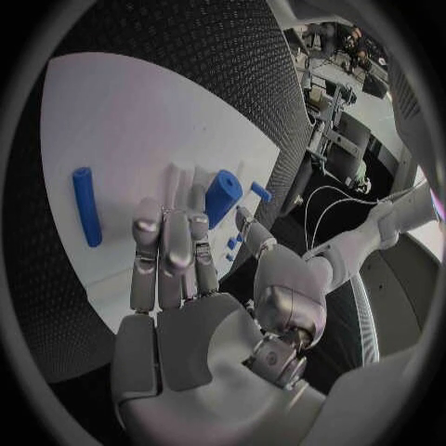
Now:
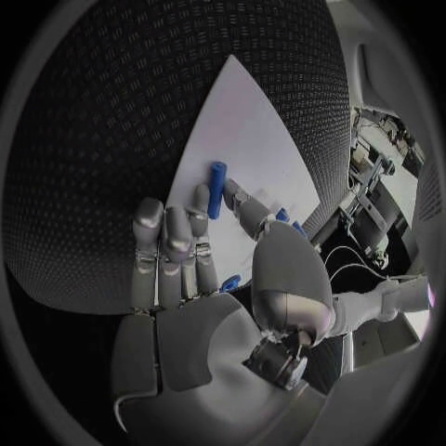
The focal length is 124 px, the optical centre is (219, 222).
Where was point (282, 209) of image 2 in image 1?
[216, 176]
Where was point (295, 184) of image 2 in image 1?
[228, 137]
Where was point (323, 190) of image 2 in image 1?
[280, 135]
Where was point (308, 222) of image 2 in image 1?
[275, 177]
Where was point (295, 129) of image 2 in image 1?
[189, 64]
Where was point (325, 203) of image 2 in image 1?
[288, 149]
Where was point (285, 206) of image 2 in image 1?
[227, 171]
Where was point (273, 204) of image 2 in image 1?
[205, 176]
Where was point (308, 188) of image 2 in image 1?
[252, 136]
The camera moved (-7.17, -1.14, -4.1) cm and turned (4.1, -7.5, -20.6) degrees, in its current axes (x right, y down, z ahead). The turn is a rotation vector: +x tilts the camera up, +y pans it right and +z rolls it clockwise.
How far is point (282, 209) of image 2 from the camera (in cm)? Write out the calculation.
Same point in image 1: (216, 176)
Lens distortion: too large to triangulate
Estimated depth ≈ 18.0 cm
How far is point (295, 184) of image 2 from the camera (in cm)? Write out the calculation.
Same point in image 1: (228, 137)
Lens distortion: too large to triangulate
Estimated depth ≈ 18.3 cm
